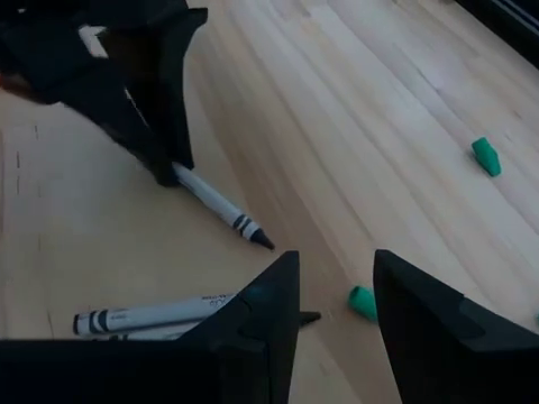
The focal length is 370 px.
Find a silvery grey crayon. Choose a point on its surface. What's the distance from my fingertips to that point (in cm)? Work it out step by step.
Where the fingertips would meet: pixel (337, 265), depth ≈ 10.9 cm
Silvery grey crayon: pixel (244, 225), depth ≈ 18.1 cm
Forward = object depth − fingertip depth = 18.1 − 10.9 = 7.2 cm
Right of the fingertips ≈ -3.9 cm
Down from the fingertips ≈ -0.8 cm
Distance = √(forward² + right² + down²) = √(7.2² + (-3.9)² + (-0.8)²) = 8.2 cm
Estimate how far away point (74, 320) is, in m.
0.15
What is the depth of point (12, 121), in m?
0.20
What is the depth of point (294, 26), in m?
0.29
